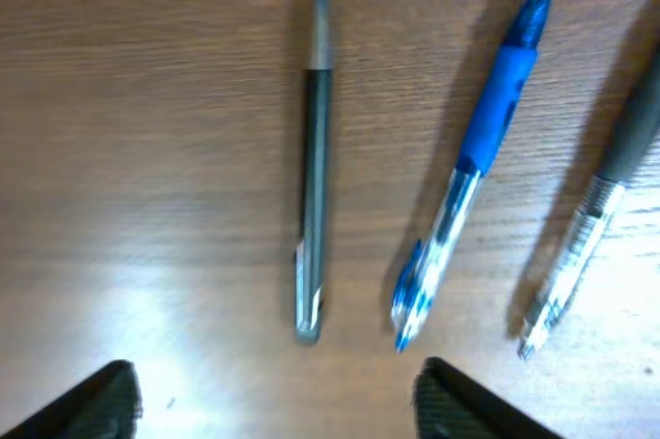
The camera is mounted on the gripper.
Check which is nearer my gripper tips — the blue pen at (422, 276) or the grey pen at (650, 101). the blue pen
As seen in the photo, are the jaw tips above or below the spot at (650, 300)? below
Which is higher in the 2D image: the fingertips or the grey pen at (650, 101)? the grey pen at (650, 101)
